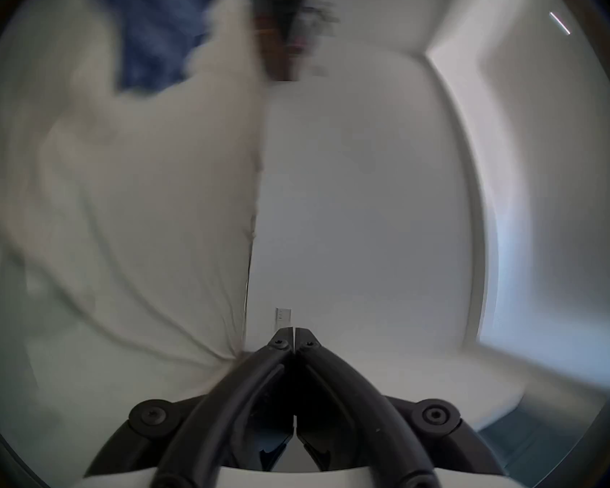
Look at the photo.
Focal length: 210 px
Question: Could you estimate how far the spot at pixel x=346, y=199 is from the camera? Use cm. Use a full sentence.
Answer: The camera is separated from the spot at pixel x=346, y=199 by 113.7 cm.

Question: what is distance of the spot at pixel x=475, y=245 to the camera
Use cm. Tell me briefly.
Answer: The spot at pixel x=475, y=245 sits 112.4 cm from the camera.

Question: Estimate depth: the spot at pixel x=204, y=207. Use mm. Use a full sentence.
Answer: The camera is separated from the spot at pixel x=204, y=207 by 540 mm.

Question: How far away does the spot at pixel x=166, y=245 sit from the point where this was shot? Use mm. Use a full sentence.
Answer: From the viewpoint of this photo, the spot at pixel x=166, y=245 is 391 mm away.

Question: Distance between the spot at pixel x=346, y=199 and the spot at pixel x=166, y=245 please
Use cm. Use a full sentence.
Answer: A string stretched from the spot at pixel x=346, y=199 to the spot at pixel x=166, y=245 would measure 96.3 cm.

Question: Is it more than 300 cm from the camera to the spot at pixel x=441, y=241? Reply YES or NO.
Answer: NO

